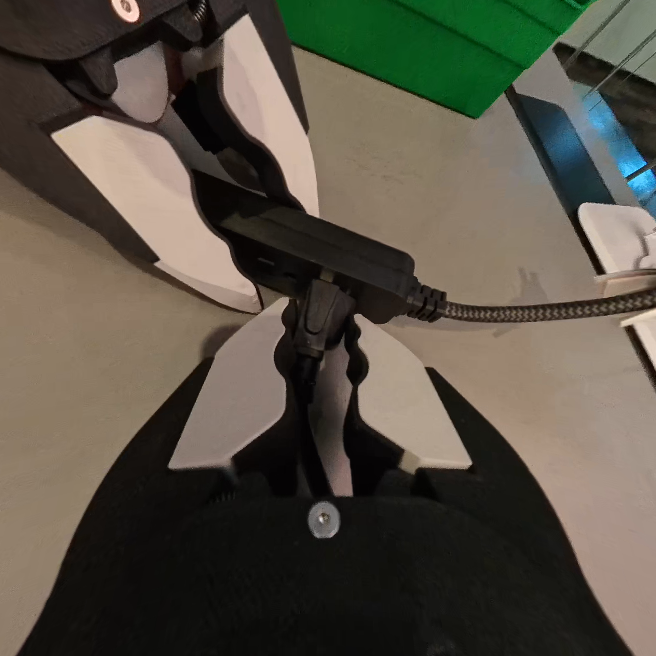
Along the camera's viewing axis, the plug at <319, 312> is 0.121 m out.
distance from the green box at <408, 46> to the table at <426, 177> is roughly 0.108 m
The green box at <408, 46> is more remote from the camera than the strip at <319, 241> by 0.107 m.
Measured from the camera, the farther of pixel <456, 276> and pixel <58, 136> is pixel <456, 276>.
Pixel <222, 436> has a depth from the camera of 0.070 m.
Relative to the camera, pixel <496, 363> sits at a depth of 0.197 m.
